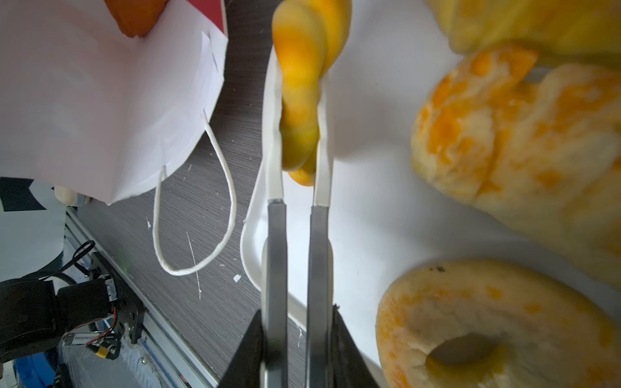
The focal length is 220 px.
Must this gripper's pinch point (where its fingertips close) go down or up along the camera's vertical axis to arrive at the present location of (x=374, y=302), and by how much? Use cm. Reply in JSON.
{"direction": "down", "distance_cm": 2.0}

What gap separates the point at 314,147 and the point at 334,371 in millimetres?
76

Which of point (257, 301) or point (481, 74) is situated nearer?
point (481, 74)

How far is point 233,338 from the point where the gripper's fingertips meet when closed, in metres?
0.179

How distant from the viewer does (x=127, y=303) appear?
0.343m

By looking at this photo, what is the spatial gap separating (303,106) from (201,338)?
0.940 feet

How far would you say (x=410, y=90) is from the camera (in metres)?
0.138

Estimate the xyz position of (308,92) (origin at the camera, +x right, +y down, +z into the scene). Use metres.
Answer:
(0.005, -0.039, 0.087)

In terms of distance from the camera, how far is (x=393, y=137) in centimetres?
14.4

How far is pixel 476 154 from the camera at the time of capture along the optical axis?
3.47 inches

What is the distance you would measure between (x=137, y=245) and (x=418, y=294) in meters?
0.393

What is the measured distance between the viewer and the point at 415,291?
11.6 cm

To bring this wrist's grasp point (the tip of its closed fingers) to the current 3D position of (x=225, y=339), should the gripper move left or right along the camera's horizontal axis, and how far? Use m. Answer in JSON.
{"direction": "left", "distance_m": 0.078}

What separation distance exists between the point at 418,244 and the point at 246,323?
179 millimetres

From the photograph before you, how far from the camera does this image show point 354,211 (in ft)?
0.521

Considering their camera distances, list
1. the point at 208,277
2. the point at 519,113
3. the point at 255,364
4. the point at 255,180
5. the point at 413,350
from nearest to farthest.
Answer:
the point at 255,364 → the point at 519,113 → the point at 413,350 → the point at 255,180 → the point at 208,277

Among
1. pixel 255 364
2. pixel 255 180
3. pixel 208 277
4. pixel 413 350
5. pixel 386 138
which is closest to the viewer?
pixel 255 364

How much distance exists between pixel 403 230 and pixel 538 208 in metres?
0.067

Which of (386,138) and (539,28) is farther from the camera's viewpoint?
(386,138)

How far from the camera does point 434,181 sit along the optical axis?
0.104 m

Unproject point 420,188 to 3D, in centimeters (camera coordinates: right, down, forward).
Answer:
(7.8, -0.4, 13.7)

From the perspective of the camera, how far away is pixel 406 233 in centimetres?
14.1

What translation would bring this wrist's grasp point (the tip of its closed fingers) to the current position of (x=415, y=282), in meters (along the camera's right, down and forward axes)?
(0.066, -0.006, 0.024)

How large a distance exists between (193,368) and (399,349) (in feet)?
0.881

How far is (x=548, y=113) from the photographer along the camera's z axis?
77 millimetres

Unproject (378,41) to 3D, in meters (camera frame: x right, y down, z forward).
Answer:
(0.056, -0.098, 0.147)

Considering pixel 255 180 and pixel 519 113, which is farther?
pixel 255 180
